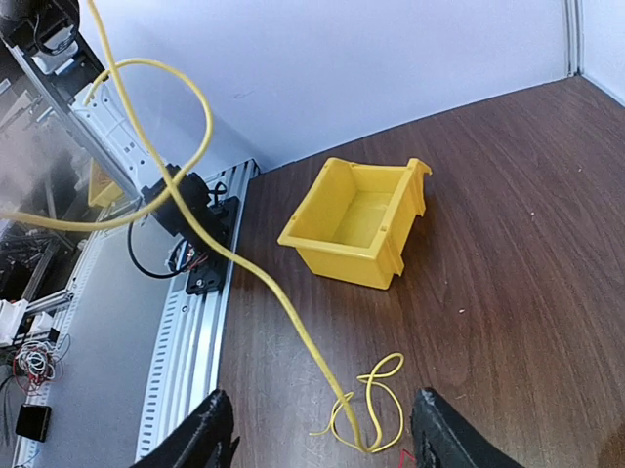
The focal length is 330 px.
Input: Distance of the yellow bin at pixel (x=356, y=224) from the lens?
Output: ~17.0 in
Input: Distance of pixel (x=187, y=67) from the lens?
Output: ~20.4 in
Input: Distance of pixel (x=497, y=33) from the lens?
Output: ~18.5 in
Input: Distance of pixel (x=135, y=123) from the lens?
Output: ~15.9 in
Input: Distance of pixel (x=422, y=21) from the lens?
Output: ~18.4 in
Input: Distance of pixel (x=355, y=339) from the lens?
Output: ~13.2 in
